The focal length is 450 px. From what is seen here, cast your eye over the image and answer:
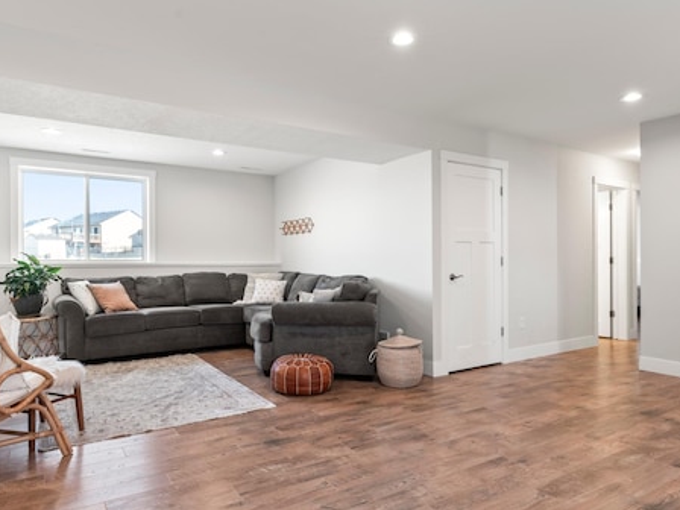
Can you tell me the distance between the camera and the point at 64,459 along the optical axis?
7.85 ft

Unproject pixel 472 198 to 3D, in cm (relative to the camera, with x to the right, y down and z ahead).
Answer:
(134, -58, 465)

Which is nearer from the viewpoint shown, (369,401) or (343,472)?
(343,472)

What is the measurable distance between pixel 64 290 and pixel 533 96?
545cm

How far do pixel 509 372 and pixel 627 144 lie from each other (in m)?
3.05

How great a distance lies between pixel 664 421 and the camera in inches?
121

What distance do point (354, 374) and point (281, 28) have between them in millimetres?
2915

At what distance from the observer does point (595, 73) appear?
3.29m

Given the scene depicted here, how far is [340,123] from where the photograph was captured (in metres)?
3.70

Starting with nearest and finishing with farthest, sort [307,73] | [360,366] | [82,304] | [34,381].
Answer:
[34,381] → [307,73] → [360,366] → [82,304]

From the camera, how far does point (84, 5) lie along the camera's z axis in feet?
7.56

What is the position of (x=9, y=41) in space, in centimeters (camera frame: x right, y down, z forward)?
(-185, -119, 248)

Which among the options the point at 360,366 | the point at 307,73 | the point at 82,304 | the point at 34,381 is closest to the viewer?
the point at 34,381

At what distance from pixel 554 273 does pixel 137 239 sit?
217 inches

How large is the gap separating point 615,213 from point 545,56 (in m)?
4.05

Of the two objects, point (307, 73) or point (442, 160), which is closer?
point (307, 73)

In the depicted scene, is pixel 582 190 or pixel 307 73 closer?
pixel 307 73

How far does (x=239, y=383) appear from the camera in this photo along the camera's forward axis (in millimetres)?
3995

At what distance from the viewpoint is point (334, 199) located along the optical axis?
19.1ft

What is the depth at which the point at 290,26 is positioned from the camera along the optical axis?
8.40ft

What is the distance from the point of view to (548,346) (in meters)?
5.26

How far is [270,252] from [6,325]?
523 centimetres

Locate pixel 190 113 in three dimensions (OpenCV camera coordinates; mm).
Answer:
(-1026, -970, 3070)
